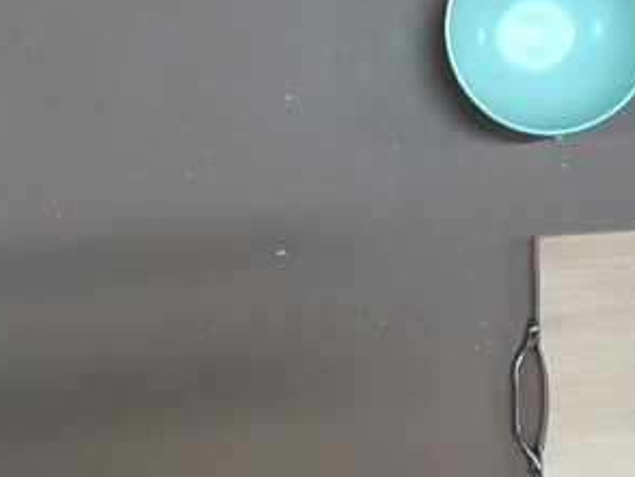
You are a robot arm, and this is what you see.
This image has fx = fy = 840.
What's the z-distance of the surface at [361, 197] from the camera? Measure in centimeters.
The surface at [361, 197] sits about 59 centimeters away.

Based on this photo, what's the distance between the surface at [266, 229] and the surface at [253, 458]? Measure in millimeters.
That's roughly 172 millimeters.

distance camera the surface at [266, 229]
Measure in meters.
Roughly 0.59 meters.

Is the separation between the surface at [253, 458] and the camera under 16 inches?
no

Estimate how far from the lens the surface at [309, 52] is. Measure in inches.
23 inches, roughly.

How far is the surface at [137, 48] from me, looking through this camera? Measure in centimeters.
That's 58 centimeters.

